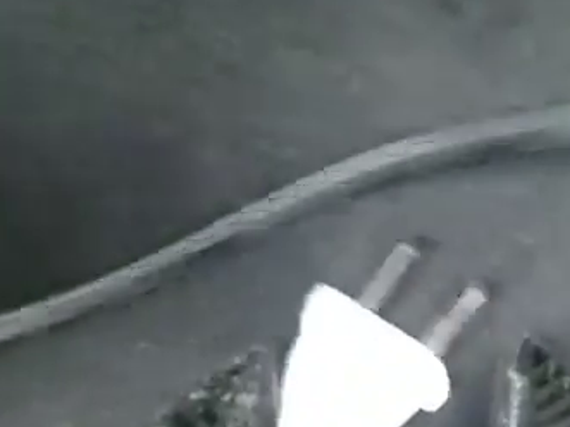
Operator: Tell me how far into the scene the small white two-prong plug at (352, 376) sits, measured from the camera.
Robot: Around 128 mm
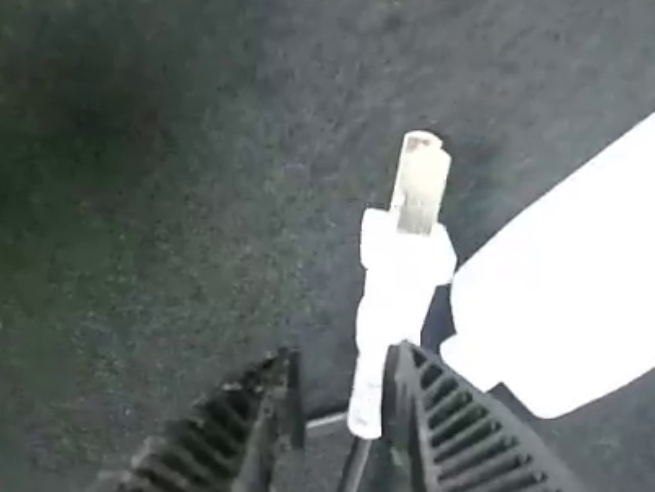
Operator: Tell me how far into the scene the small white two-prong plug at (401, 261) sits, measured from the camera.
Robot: Around 122 mm
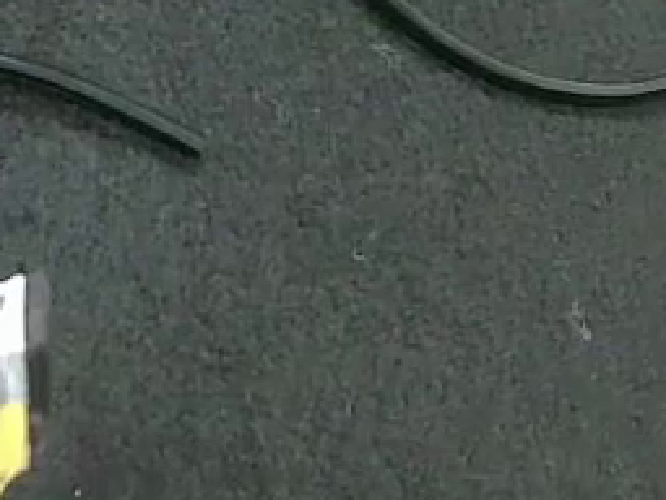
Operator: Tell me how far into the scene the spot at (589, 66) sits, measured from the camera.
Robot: Around 268 mm
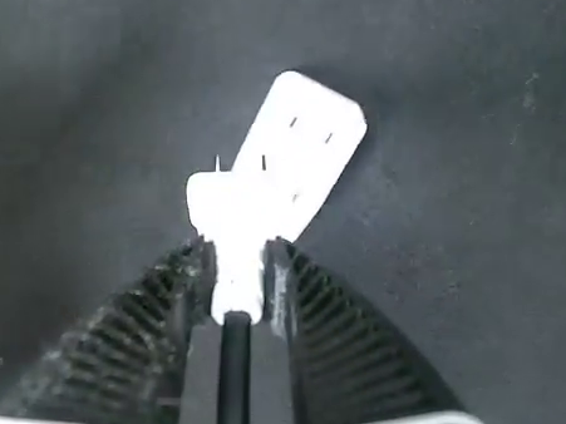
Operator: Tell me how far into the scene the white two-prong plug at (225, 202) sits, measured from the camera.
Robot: Around 139 mm
